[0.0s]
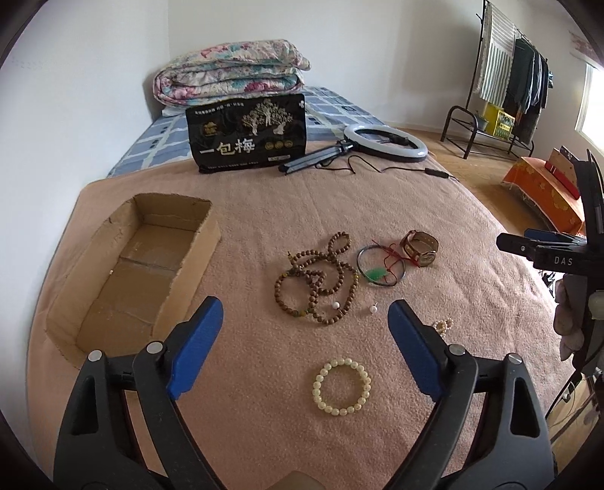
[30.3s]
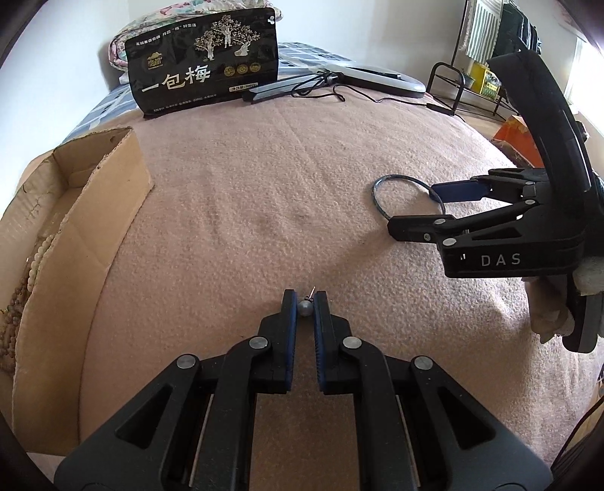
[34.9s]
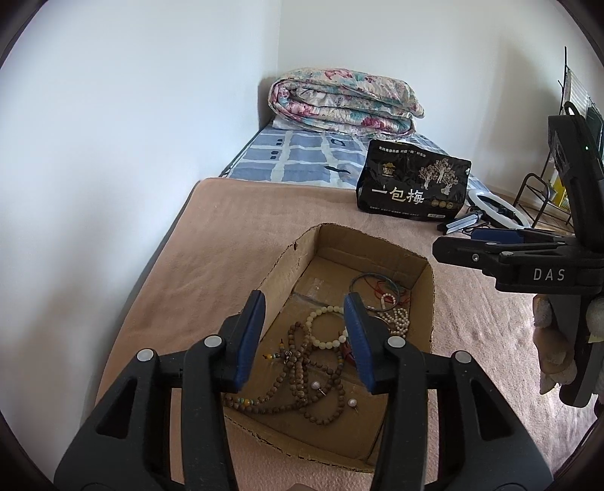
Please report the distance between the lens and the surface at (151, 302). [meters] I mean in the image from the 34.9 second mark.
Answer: 0.253 m.
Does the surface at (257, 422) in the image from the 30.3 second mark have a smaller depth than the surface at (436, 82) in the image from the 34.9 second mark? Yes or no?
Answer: Yes.
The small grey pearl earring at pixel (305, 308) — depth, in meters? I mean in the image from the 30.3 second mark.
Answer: 0.120 m.
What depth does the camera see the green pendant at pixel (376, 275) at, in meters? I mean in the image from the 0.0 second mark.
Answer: 0.292 m.
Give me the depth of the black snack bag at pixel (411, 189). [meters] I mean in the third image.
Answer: 0.419 m.
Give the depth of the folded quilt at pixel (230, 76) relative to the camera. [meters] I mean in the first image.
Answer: 0.844 m.
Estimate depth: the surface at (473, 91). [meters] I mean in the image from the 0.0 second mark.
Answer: 1.191 m.
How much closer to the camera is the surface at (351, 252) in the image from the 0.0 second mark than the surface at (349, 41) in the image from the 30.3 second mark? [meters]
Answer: 0.867 m.
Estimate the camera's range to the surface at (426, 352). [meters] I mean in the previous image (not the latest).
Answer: 0.112 m.
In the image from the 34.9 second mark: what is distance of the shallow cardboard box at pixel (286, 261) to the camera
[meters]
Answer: 0.270 m.
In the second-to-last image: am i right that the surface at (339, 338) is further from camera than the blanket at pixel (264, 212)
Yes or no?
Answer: No.
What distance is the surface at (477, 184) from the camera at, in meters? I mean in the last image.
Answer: 0.766 m.
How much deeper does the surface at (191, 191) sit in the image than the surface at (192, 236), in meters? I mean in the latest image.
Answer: 0.091 m.
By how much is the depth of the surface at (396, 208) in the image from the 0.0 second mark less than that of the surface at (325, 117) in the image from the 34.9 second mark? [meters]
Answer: 0.557 m.
